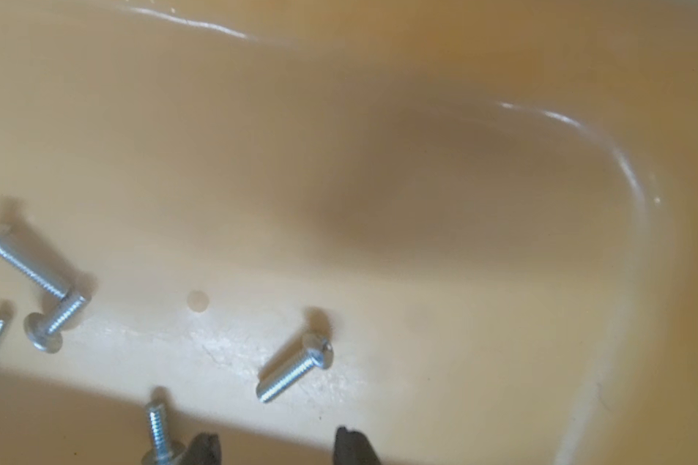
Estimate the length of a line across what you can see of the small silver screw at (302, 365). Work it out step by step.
True size ~ 2.3 cm
Edges: (272, 399), (327, 339)
Size in the image = sqrt((327 - 272)**2 + (399 - 339)**2) = 81 px
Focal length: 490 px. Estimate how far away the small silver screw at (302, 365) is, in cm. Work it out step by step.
Distance = focal length * true size / size in the image = 490 * 2.3 / 81 = 13.9 cm
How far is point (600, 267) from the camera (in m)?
0.124
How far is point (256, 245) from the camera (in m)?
0.128
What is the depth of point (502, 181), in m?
0.121
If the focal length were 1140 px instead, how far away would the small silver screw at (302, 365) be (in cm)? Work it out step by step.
Distance = focal length * true size / size in the image = 1140 * 2.3 / 81 = 32.4 cm
